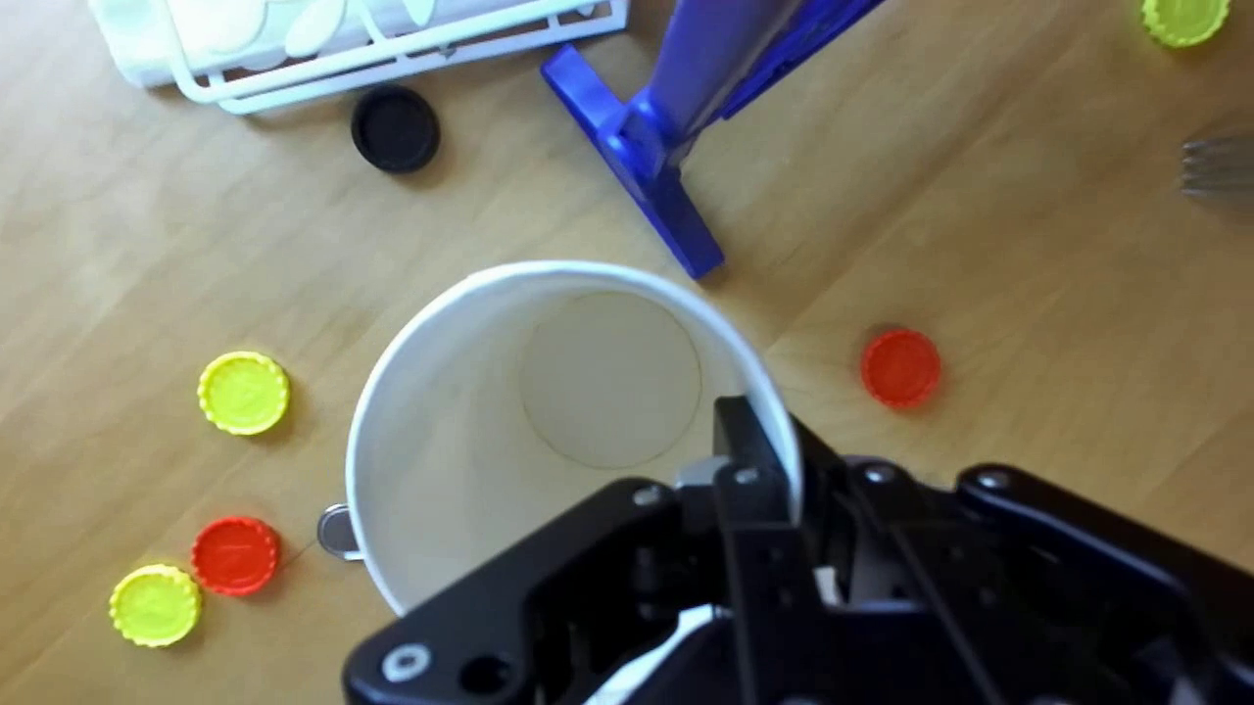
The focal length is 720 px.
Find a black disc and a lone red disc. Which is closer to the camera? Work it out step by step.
Black disc: pixel (396, 130), depth ~ 26.9 cm
Lone red disc: pixel (902, 368), depth ~ 29.7 cm
Comparison: 26.9 < 29.7
Answer: black disc
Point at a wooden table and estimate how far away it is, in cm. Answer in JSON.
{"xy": [127, 274], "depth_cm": 27.4}
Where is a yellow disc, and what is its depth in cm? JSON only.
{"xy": [244, 393], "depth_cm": 27.7}
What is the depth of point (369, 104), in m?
0.265
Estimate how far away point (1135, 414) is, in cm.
31.0
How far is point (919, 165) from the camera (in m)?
0.291
